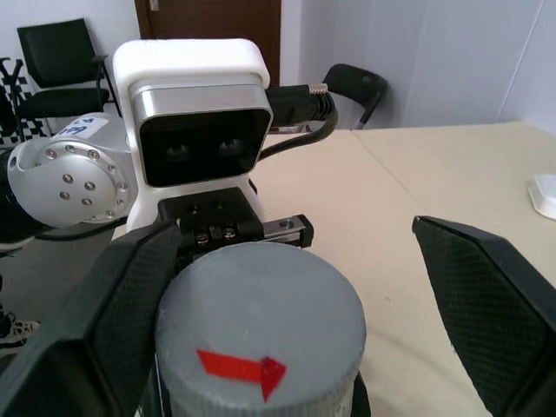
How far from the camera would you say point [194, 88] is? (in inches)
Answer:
Somewhere near 4.2 in.
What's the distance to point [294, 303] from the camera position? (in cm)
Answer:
Maybe 8.0 cm.
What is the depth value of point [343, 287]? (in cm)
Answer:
8.6 cm from the camera.
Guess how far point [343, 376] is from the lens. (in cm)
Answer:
6.7 cm.
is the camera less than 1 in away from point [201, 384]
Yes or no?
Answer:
no
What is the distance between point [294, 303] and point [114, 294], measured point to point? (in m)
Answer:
That's roughly 0.039 m.
